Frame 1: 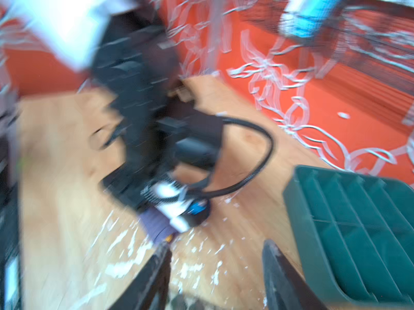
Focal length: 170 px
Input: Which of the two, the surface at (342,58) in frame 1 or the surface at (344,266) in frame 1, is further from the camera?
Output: the surface at (342,58) in frame 1
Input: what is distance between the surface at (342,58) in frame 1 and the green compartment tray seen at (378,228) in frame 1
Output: 40.0cm
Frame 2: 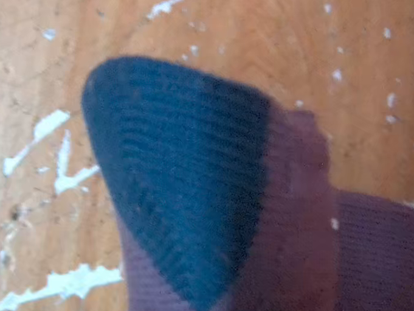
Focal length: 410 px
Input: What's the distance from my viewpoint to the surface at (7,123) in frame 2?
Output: 11.2cm
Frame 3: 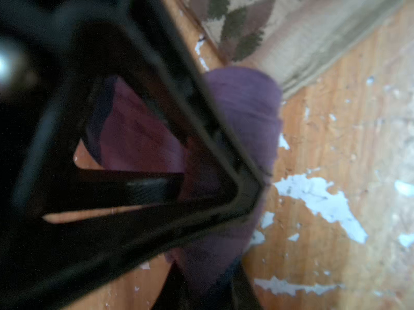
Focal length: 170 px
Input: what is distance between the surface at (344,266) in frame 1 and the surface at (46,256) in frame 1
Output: 48.7cm
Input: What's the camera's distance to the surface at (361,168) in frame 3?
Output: 7.2cm
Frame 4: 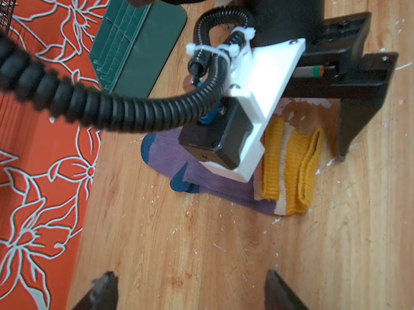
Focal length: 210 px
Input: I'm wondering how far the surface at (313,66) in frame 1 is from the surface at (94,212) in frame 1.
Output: 66.7cm
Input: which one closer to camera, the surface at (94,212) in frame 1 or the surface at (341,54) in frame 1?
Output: the surface at (94,212) in frame 1
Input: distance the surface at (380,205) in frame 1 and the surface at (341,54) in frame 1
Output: 37.0cm
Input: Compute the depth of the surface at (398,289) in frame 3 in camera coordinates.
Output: 7.0cm
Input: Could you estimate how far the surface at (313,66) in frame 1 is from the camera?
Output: 50.8cm
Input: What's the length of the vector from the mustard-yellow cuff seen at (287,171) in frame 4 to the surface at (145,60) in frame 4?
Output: 35.2cm
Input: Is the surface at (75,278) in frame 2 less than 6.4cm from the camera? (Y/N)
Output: N
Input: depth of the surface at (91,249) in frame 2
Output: 11.5cm
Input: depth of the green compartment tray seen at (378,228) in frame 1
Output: 32.6cm
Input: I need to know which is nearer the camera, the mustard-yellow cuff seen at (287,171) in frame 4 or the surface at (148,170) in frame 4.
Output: the mustard-yellow cuff seen at (287,171) in frame 4
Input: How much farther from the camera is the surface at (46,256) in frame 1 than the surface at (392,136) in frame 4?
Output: 10.4cm
